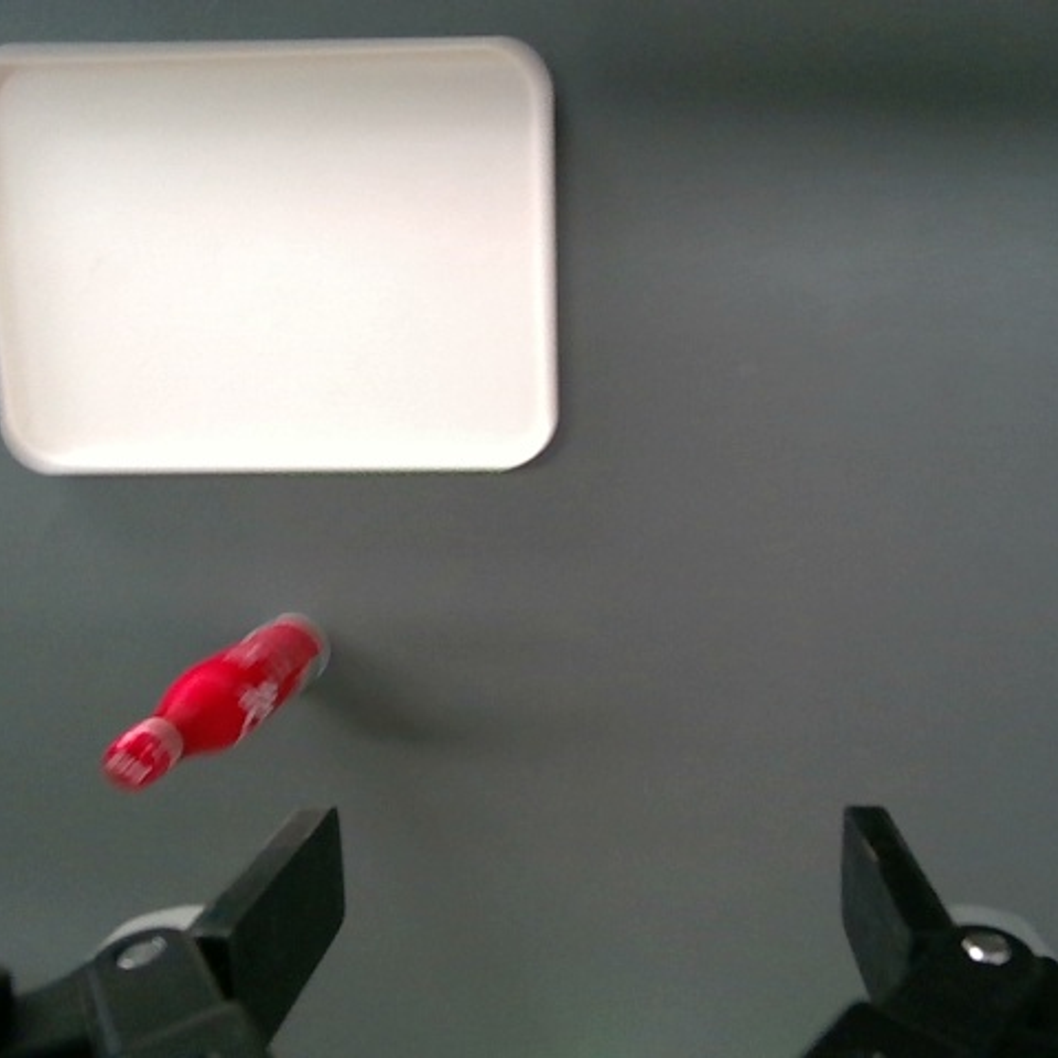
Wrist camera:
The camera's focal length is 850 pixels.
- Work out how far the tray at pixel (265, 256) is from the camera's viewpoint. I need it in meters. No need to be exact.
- Roughly 0.56 m from the viewpoint.
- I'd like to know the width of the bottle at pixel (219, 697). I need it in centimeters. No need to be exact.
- 5 cm wide.
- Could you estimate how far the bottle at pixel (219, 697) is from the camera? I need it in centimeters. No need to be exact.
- Estimated at 49 cm.
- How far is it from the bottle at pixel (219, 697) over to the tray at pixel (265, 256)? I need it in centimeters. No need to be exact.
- It comes to 29 cm.
